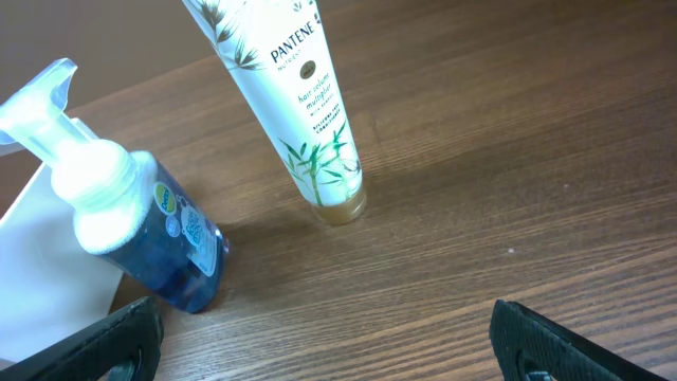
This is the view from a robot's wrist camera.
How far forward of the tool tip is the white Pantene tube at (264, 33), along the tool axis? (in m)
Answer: 0.095 m.
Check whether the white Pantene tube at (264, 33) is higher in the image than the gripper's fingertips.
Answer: Yes.
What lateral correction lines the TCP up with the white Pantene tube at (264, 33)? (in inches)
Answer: Left 1.3 in.
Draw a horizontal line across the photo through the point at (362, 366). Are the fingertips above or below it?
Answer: Above.
